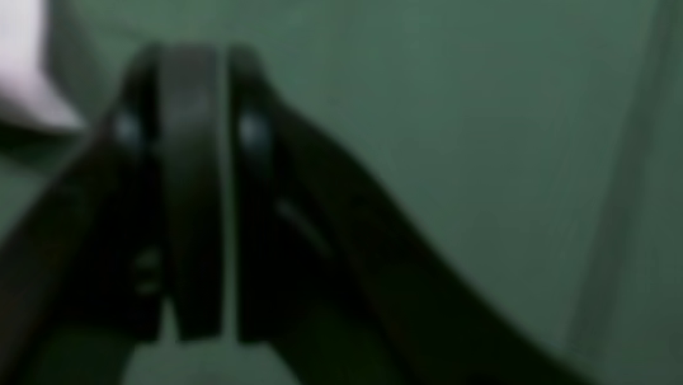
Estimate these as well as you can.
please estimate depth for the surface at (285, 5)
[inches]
9.6in

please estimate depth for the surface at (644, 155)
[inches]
11.2in

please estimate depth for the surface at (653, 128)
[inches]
11.2in

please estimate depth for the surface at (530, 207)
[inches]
10.6in

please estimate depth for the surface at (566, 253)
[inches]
10.8in

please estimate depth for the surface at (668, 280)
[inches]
11.3in

